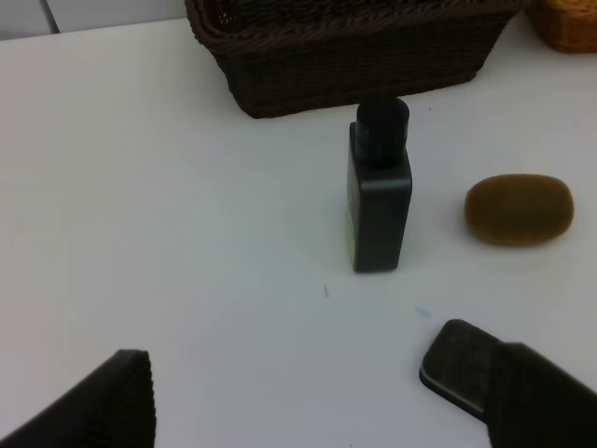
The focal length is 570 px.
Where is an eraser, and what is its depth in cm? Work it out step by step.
Position in the image: (459, 362)
Opposite edges: (447, 400), (486, 332)
Span in pixels = √((486 − 447)² + (400 − 332)²) = 78 px
Real span ≈ 5.6 cm
Depth = focal length × real span ÷ span in pixels = 570 × 5.6 ÷ 78 = 40.9 cm
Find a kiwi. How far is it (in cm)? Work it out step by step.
Position in the image: (520, 210)
Opposite edges: (519, 174), (519, 245)
Span in pixels = 245 − 174 = 71 px
Real span ≈ 5.9 cm
Depth = focal length × real span ÷ span in pixels = 570 × 5.9 ÷ 71 = 47.4 cm
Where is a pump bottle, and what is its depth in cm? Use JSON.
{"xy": [380, 191], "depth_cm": 36.9}
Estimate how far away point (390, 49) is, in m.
0.513
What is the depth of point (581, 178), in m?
0.489
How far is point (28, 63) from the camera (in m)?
0.650
